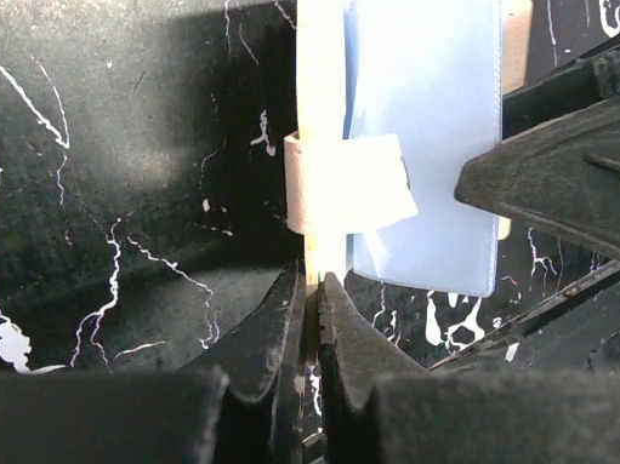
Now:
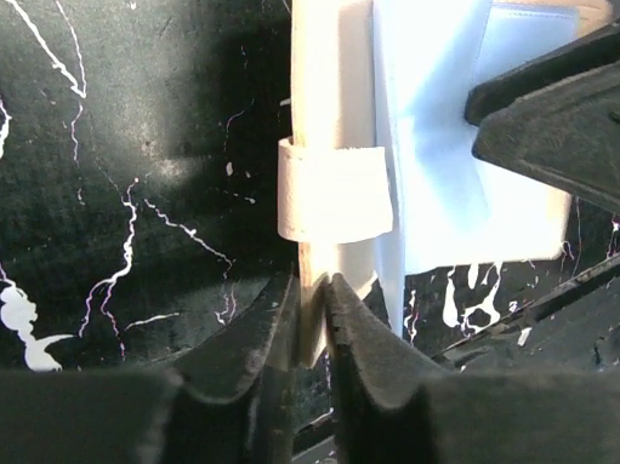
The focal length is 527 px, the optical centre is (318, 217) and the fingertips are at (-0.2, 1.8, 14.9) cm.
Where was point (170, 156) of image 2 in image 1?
[149, 197]
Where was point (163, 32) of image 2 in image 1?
[137, 85]
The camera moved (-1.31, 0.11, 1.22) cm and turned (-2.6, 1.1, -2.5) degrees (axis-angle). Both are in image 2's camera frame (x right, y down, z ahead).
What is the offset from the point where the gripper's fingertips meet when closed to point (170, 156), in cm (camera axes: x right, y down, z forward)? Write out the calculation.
Same point in image 1: (149, 197)
Lens distortion: small
Corrected for the turn = (149, 197) rotated by (2.6, -1.1, 2.5) degrees = (139, 165)
Shift in x = 139 − 170 = -31 px
Pixels from centre = 139 − 318 = -179 px
Depth = (focal length × move right − pixels from centre × move ahead) / shift = (527 × (-1.31) − (-179) × 1.22) / (-31) = (-690.37 − (-218.38)) / (-31) = -471.99 / (-31) = 15.2 cm
Right of the camera = (x − centre x) × depth / focal length = (170 − 318) × 15.2 / 527 = -4.3 cm
Down from the camera = (y − centre y) × depth / focal length = (156 − 217) × 15.2 / 527 = -1.8 cm
From the fingertips = (right, down, depth) − fingertips = (-4.3, -1.8, 15.2) − (-0.2, 1.8, 14.9) = (-4.1, -3.6, 0.3) cm
If I closed now, would that point be between the fingertips? no
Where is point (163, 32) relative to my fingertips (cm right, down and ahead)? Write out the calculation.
Same point in image 1: (137, 85)
Lens distortion: small
Corrected for the turn = (137, 85) rotated by (2.6, -1.1, 2.5) degrees = (130, 50)
Shift in x = 130 − 163 = -33 px
Pixels from centre = 130 − 318 = -188 px
Depth = (focal length × move right − pixels from centre × move ahead) / shift = (527 × (-1.31) − (-188) × 1.22) / (-33) = (-690.37 − (-229.36)) / (-33) = -461.01 / (-33) = 14.0 cm
Right of the camera = (x − centre x) × depth / focal length = (163 − 318) × 14.0 / 527 = -4.1 cm
Down from the camera = (y − centre y) × depth / focal length = (32 − 217) × 14.0 / 527 = -4.9 cm
From the fingertips = (right, down, depth) − fingertips = (-4.1, -4.9, 14.0) − (-0.2, 1.8, 14.9) = (-3.9, -6.7, -0.9) cm
If I closed now, would that point be between the fingertips? no
